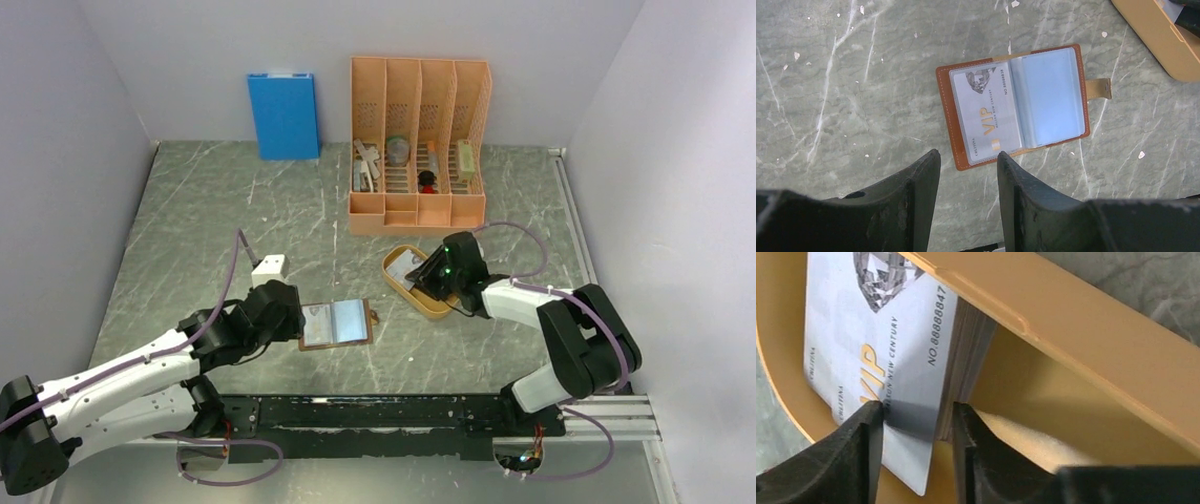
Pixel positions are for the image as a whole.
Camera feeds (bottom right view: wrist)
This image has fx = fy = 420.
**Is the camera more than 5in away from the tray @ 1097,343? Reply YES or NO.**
NO

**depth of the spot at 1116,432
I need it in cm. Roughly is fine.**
13cm

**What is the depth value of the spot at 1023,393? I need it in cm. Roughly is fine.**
14cm

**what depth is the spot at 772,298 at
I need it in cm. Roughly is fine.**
16cm

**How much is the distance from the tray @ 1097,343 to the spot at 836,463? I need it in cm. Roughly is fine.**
6cm

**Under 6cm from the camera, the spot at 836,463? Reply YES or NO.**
NO

